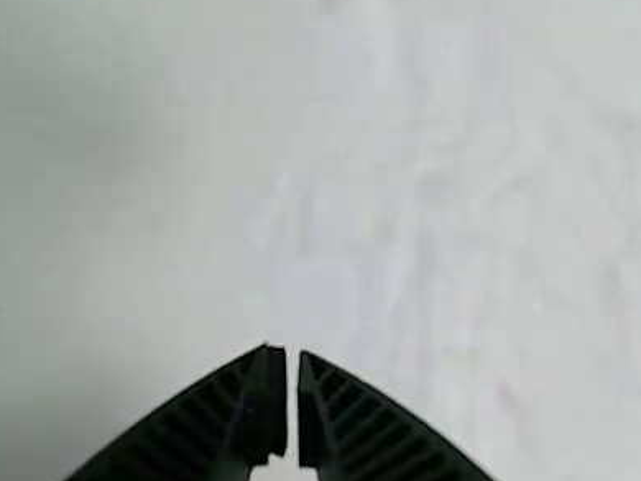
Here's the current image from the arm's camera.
Which is the more distant of the spot at pixel (395, 434) and the spot at pixel (5, 288)? -> The spot at pixel (5, 288).
Estimate the distance from the camera to the spot at pixel (590, 114). -> 186 millimeters.
How far off is the spot at pixel (125, 274) from whoever took this picture? -> 209 millimeters.
